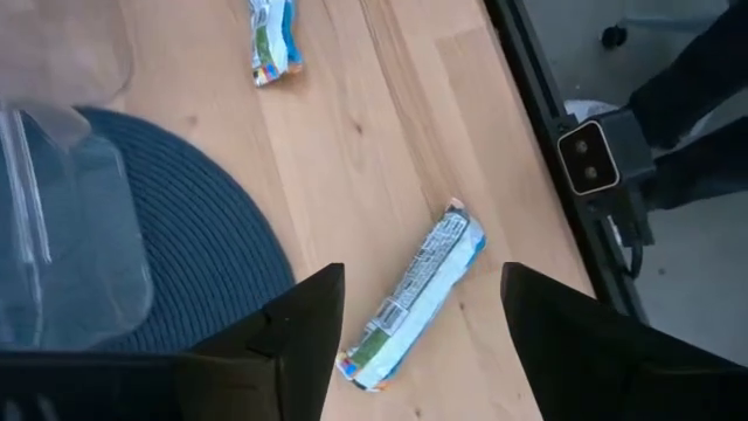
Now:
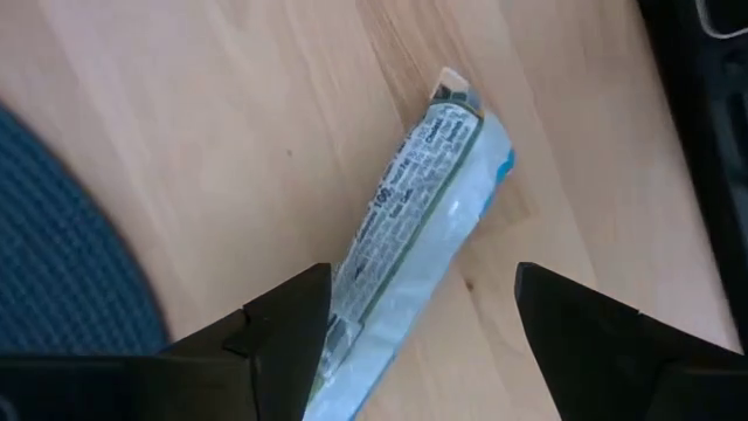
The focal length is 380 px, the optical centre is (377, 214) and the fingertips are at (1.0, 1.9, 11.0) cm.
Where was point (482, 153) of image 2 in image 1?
[468, 236]
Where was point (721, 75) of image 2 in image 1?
[586, 211]
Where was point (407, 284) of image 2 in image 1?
[431, 294]
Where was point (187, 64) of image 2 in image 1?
[334, 187]
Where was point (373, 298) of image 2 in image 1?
[415, 298]
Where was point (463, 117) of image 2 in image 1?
[460, 219]
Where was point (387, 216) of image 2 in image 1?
[423, 261]
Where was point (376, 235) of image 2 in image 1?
[417, 270]
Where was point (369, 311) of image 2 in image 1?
[412, 304]
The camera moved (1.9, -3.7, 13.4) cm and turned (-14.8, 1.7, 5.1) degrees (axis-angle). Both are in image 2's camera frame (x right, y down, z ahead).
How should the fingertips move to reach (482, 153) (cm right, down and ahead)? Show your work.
Match in image 1: (468, 236)
Lens distortion: small
Without the rotation = (468, 236) rotated by (14.8, -1.7, -5.1) degrees = (455, 129)
Parallax in x = 455 - 482 = -27 px
Pixels from centre = 455 - 377 = 78 px
Depth = (focal length * move right - pixels from centre * move ahead) / parallax = (380 * 1.9 - 78 * 13.4) / (-27) = (722 - 1045.2) / (-27) = -323.2 / (-27) = 12.0 cm
Right of the camera = (x - centre x) * depth / focal length = (482 - 377) * 12.0 / 380 = 3.3 cm
Down from the camera = (y - centre y) * depth / focal length = (153 - 214) * 12.0 / 380 = -1.9 cm
Offset = (right, down, depth) - fingertips = (3.3, -1.9, 12.0) - (1.0, 1.9, 11.0) = (2.3, -3.8, 1.0) cm
Between the fingers? no
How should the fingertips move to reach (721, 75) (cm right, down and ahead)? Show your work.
Match in image 1: (586, 211)
Lens distortion: small
Without the rotation = (586, 211) rotated by (14.8, -1.7, -5.1) degrees = (574, 92)
Parallax in x = 574 - 721 = -147 px
Pixels from centre = 574 - 377 = 197 px
Depth = (focal length * move right - pixels from centre * move ahead) / parallax = (380 * 1.9 - 197 * 13.4) / (-147) = (722 - 2639.8) / (-147) = -1917.8 / (-147) = 13.0 cm
Right of the camera = (x - centre x) * depth / focal length = (721 - 377) * 13.0 / 380 = 11.8 cm
Down from the camera = (y - centre y) * depth / focal length = (75 - 214) * 13.0 / 380 = -4.8 cm
Offset = (right, down, depth) - fingertips = (11.8, -4.8, 13.0) - (1.0, 1.9, 11.0) = (10.8, -6.7, 2.0) cm
Between the fingers? no
